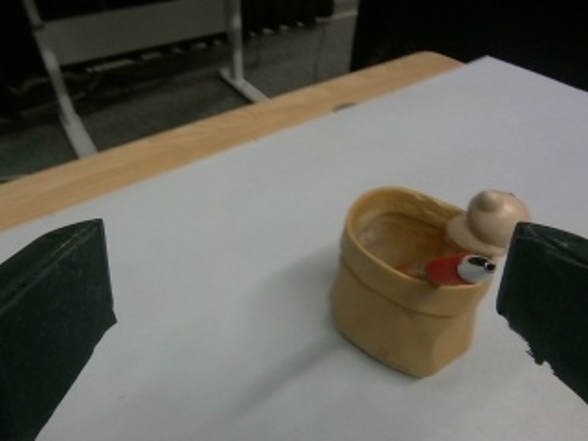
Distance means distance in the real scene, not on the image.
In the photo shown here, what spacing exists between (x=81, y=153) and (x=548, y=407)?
1.51 metres

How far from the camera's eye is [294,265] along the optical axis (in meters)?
0.29

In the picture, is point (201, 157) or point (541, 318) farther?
point (201, 157)

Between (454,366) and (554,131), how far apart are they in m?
0.33

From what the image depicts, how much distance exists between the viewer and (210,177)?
358mm

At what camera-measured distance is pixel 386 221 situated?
0.25m

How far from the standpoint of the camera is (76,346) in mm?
73

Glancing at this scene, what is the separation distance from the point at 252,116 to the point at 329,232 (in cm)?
22.7

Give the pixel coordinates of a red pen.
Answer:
(449,269)

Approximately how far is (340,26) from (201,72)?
103.8cm

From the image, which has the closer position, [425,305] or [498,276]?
[425,305]

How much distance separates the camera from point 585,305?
73 mm

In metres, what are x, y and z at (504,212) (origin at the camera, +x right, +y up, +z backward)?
(0.096, 0.004, -0.188)

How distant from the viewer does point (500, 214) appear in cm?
18.8

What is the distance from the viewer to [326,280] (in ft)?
0.92

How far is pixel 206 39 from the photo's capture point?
6.833 feet

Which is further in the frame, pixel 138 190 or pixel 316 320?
pixel 138 190

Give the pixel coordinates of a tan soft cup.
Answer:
(399, 311)

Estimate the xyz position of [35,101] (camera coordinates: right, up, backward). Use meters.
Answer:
(-1.141, 0.525, -1.680)
